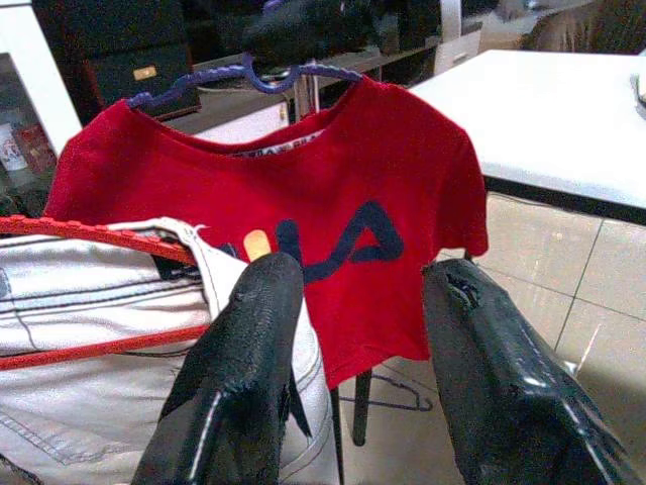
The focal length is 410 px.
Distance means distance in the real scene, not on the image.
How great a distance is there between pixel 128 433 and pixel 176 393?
0.209 meters

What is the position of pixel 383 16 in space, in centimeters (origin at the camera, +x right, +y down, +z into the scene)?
(3.0, -11.8, 21.4)

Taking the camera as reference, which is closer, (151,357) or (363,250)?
(151,357)

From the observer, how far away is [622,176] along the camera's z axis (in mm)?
381

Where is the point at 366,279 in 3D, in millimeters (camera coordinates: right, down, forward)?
(43, 40, 435)

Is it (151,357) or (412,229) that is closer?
(151,357)

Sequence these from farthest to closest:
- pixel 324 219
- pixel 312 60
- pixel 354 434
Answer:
pixel 354 434
pixel 324 219
pixel 312 60

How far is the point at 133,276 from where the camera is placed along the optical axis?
0.181 m

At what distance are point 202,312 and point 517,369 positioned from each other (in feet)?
0.503

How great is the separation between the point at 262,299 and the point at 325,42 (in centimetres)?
20.2

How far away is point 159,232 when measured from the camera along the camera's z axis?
6.63 inches

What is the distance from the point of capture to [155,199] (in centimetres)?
33.3

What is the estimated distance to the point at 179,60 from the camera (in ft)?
3.080

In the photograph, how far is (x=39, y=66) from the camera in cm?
69.5

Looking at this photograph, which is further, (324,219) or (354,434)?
(354,434)

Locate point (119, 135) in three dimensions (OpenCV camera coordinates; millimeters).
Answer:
(-152, -78, 302)

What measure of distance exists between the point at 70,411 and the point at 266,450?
7.88 inches

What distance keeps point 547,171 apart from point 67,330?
1.335ft

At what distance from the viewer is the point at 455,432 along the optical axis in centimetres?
7.5

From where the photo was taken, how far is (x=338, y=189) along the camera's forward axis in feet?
1.232

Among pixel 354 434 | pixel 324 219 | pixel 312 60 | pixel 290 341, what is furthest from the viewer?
pixel 354 434

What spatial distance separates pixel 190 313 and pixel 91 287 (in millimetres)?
44

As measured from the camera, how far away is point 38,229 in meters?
0.159
